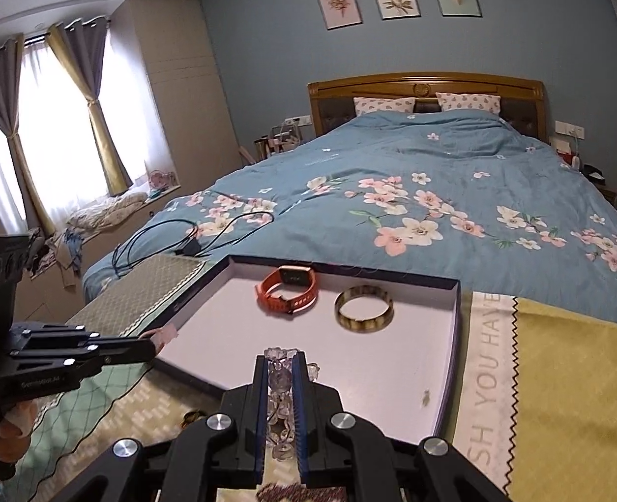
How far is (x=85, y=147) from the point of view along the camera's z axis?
6.283 feet

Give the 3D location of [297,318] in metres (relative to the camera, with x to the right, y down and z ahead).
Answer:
(-0.011, 0.072, 0.315)

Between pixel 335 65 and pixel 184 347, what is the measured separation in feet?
7.99

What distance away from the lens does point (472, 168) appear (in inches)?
40.12

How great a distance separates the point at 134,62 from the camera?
1901 millimetres

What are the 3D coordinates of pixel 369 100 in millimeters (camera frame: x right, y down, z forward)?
(457, -1088, 1953)

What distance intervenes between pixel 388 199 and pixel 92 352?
66.8 cm

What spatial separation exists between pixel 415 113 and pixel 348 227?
1.63 metres

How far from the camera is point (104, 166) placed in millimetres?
2073

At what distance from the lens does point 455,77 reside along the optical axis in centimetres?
166.0

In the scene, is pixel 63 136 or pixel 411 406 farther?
pixel 63 136

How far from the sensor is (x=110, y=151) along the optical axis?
205.8 centimetres

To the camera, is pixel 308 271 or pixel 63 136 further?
pixel 63 136

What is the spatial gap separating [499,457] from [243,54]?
10.118ft

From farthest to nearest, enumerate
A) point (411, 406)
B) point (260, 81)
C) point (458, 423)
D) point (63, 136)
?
point (260, 81), point (63, 136), point (411, 406), point (458, 423)

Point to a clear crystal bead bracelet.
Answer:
(282, 407)

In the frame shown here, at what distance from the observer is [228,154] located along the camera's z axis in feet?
9.36

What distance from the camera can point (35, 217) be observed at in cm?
156.2
